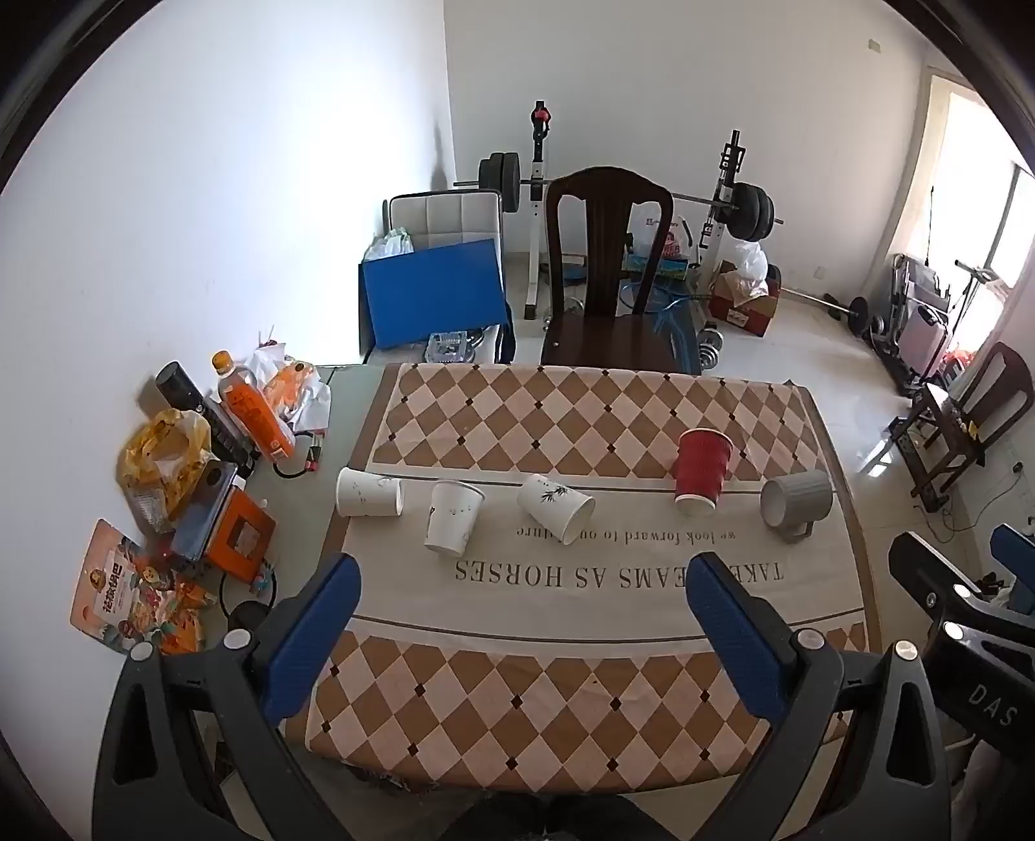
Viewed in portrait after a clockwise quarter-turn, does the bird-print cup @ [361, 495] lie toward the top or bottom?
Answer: top
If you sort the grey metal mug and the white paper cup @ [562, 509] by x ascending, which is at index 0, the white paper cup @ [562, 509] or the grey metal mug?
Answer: the white paper cup
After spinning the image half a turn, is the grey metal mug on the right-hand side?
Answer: no
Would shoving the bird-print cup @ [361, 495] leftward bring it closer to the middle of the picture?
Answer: no
